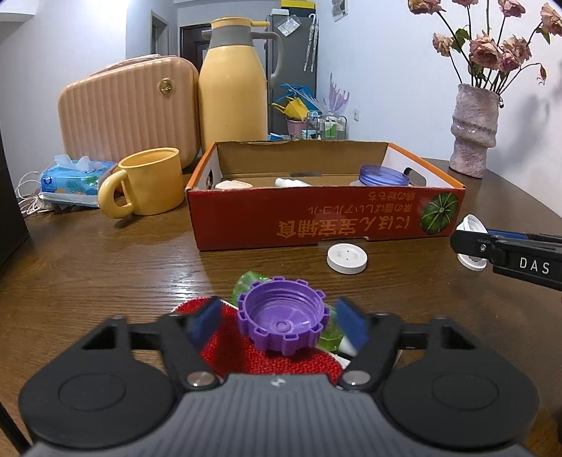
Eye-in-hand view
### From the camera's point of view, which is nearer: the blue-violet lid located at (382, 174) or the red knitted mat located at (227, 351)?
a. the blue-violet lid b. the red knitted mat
b. the red knitted mat

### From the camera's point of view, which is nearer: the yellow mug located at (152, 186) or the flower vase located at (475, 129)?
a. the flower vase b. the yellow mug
b. the yellow mug

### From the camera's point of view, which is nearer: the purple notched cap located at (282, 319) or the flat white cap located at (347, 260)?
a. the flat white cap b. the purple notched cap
b. the purple notched cap

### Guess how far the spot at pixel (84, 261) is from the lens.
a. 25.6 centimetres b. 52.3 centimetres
a. 25.6 centimetres

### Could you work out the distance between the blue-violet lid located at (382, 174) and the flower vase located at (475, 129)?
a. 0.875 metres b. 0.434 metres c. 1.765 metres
b. 0.434 metres

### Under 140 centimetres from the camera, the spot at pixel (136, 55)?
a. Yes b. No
b. No

